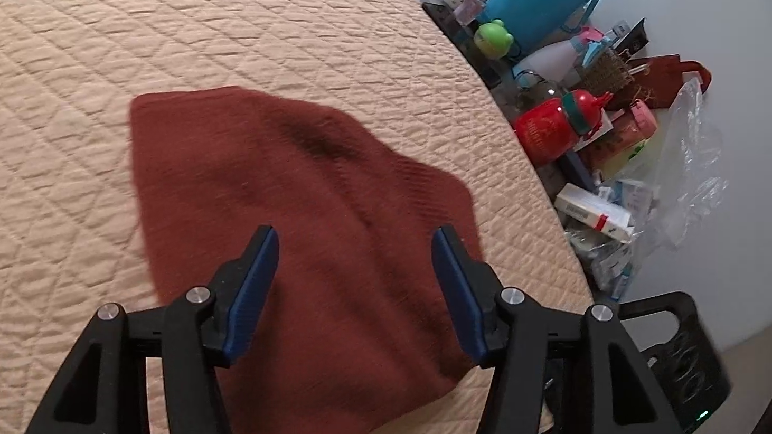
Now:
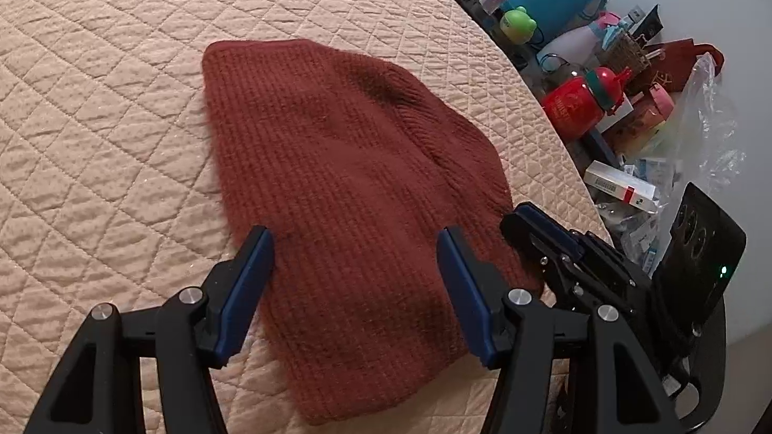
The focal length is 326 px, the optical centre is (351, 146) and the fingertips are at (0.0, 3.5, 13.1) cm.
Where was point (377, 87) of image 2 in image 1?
[311, 140]
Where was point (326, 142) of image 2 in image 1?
[244, 213]
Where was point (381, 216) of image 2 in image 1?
[299, 296]
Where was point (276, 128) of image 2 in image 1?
[194, 202]
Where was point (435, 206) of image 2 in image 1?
[362, 278]
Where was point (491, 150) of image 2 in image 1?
[450, 189]
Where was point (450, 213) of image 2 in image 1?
[382, 284]
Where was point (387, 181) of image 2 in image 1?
[309, 253]
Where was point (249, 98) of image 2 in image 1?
[169, 166]
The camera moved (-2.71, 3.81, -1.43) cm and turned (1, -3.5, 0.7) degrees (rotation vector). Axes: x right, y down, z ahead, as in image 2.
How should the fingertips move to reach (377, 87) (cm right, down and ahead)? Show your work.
Match in image 1: (311, 140)
Lens distortion: small
With the camera's turn undone = (311, 140) rotated by (-1, 3.5, -0.7) degrees = (331, 146)
Parallax in y = 146 - 87 = 59 px
Pixels from centre = 146 - 146 = 0 px
Depth = (focal length * move down - pixels from centre * move ahead) / parallax = (326 * 3.81 - 0 * (-1.43)) / 59 = (1242.06 - 0) / 59 = 1242.06 / 59 = 21.1 cm
Right of the camera = (x - centre x) * depth / focal length = (377 - 351) * 21.1 / 326 = 1.7 cm
Down from the camera = (y - centre y) * depth / focal length = (87 - 146) * 21.1 / 326 = -3.8 cm
From the fingertips = (right, down, depth) - fingertips = (1.7, -3.8, 21.1) - (0.0, 3.5, 13.1) = (1.7, -7.3, 8.0) cm
Between the fingers? no
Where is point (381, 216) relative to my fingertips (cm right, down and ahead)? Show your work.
Match in image 1: (299, 296)
Lens distortion: too large to triangulate
Depth by eye: about 14.4 cm
Right of the camera = (x - centre x) * depth / focal length = (381 - 351) * 14.4 / 326 = 1.3 cm
Down from the camera = (y - centre y) * depth / focal length = (216 - 146) * 14.4 / 326 = 3.1 cm
From the fingertips = (right, down, depth) - fingertips = (1.3, 3.1, 14.4) - (0.0, 3.5, 13.1) = (1.3, -0.4, 1.3) cm
Between the fingers? maybe
